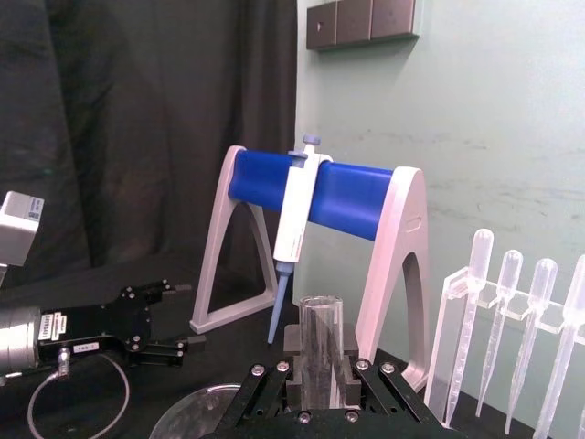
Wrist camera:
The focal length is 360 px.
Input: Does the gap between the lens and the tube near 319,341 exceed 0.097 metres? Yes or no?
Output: yes
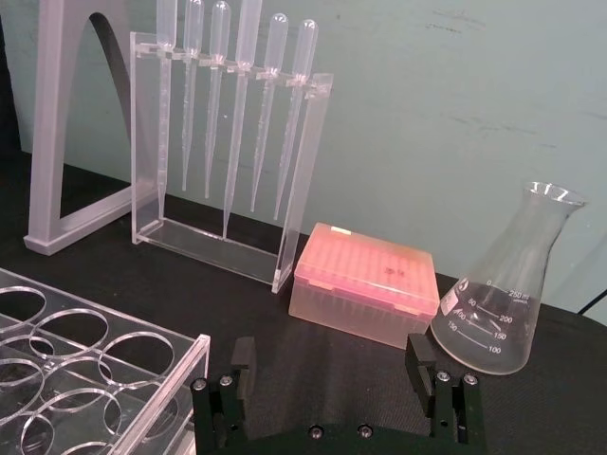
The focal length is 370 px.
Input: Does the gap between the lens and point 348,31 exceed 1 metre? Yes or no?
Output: no
